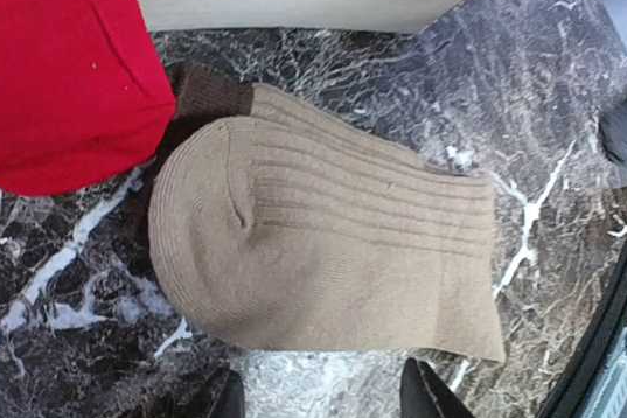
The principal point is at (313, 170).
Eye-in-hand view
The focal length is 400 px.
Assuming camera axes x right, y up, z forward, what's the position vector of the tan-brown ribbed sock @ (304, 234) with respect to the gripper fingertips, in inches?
(-0.2, 1.2, 1.9)

